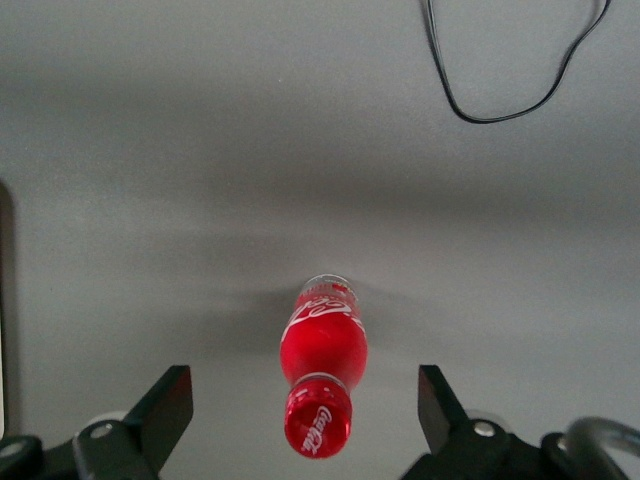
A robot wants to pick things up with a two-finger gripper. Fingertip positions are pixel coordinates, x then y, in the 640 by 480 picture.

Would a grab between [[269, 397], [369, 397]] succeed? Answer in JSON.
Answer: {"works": true}

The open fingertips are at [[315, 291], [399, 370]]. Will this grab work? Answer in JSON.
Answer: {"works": false, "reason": "misses"}

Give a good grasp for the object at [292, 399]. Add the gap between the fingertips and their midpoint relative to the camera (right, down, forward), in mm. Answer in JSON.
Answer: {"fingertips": [[266, 386], [370, 391]], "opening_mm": 48, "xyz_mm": [-3, 68, 175]}

